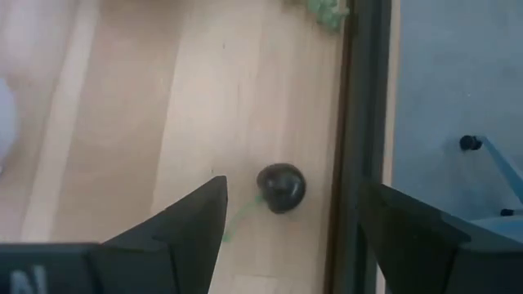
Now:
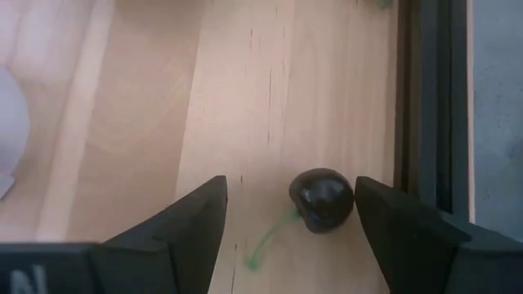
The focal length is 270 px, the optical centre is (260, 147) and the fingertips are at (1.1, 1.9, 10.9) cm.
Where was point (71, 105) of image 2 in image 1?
[58, 101]
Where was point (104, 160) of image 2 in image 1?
[89, 153]
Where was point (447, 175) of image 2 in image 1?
[369, 169]
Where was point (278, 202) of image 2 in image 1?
[245, 188]
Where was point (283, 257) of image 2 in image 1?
[248, 233]
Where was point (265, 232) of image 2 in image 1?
[235, 213]
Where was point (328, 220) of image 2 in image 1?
[286, 203]
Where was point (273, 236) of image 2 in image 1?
[240, 216]
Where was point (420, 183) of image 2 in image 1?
[351, 175]
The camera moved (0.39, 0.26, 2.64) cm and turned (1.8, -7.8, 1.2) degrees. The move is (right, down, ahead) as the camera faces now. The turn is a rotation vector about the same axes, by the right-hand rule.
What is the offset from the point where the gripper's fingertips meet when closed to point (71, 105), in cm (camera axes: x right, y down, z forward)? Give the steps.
Match in image 1: (58, 101)
Lens distortion: small
Without the rotation = (58, 101) rotated by (-1.8, 7.8, -1.2) degrees = (110, 117)
Parallax in x = 110 - 71 = 39 px
Pixels from centre = 110 - 260 = -150 px
Depth = (focal length × move right - pixels from centre × move ahead) / parallax = (270 × 0.39 - (-150) × 2.64) / 39 = (105.3 - (-396)) / 39 = 501.3 / 39 = 12.9 cm
Right of the camera = (x - centre x) × depth / focal length = (71 - 260) × 12.9 / 270 = -9.0 cm
Down from the camera = (y - centre y) × depth / focal length = (105 - 147) × 12.9 / 270 = -2.0 cm
Offset = (right, down, depth) - fingertips = (-9.0, -2.0, 12.9) - (1.1, 1.9, 10.9) = (-10.1, -3.9, 2.0) cm
Would closing now pinch that exact spot? no
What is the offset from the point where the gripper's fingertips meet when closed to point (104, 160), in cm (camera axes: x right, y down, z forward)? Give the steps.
Match in image 1: (89, 153)
Lens distortion: small
Without the rotation = (89, 153) rotated by (-1.8, 7.8, -1.2) degrees = (137, 164)
Parallax in x = 137 - 104 = 33 px
Pixels from centre = 137 - 260 = -123 px
Depth = (focal length × move right - pixels from centre × move ahead) / parallax = (270 × 0.39 - (-123) × 2.64) / 33 = (105.3 - (-324.72)) / 33 = 430.02 / 33 = 13.0 cm
Right of the camera = (x - centre x) × depth / focal length = (104 - 260) × 13.0 / 270 = -7.5 cm
Down from the camera = (y - centre y) × depth / focal length = (160 - 147) × 13.0 / 270 = 0.6 cm
Offset = (right, down, depth) - fingertips = (-7.5, 0.6, 13.0) - (1.1, 1.9, 10.9) = (-8.6, -1.3, 2.1) cm
Would closing now pinch that exact spot? no
